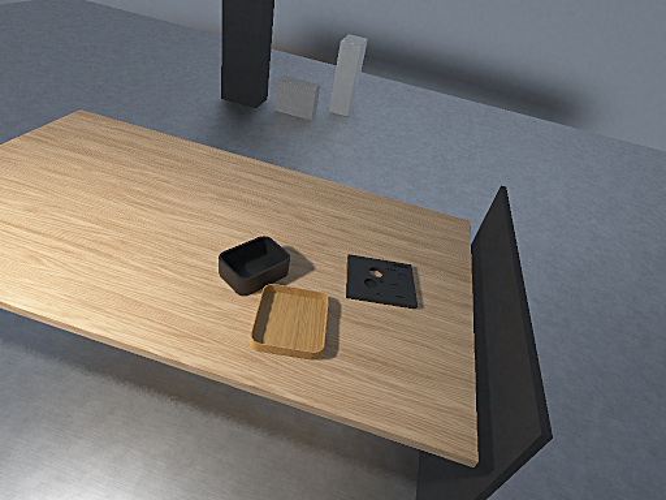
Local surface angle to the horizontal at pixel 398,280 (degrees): 1°
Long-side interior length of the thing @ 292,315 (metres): 0.19 meters
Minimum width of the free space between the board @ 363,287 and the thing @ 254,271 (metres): 0.17 meters
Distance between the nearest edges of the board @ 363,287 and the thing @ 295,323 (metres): 0.06 meters
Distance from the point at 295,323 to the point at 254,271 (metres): 0.21 meters
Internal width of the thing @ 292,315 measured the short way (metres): 0.17 meters
